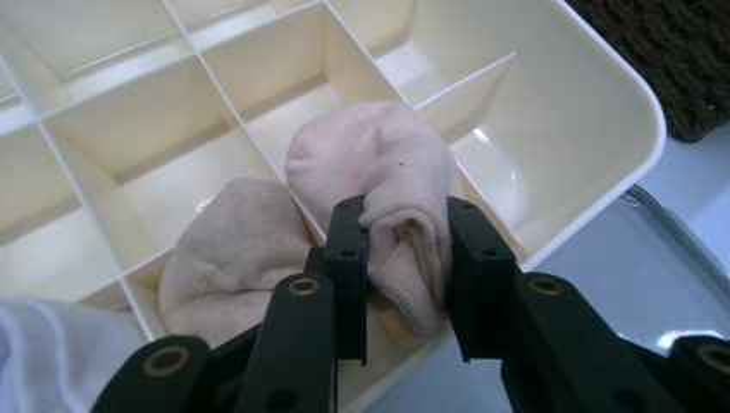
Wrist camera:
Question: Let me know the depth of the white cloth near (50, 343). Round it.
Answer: The camera is separated from the white cloth near (50, 343) by 0.09 m.

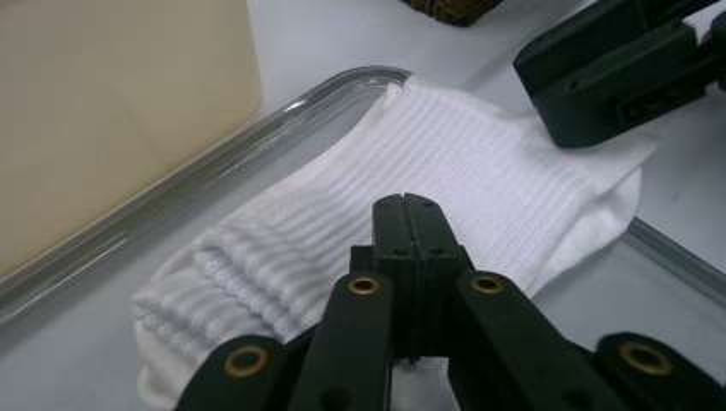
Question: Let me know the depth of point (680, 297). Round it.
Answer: The camera is separated from point (680, 297) by 0.12 m.

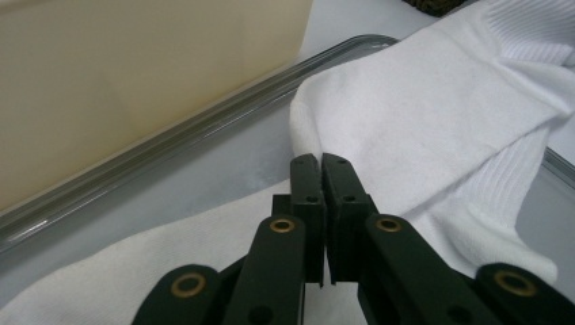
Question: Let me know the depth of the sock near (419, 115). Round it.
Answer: The camera is separated from the sock near (419, 115) by 0.15 m.

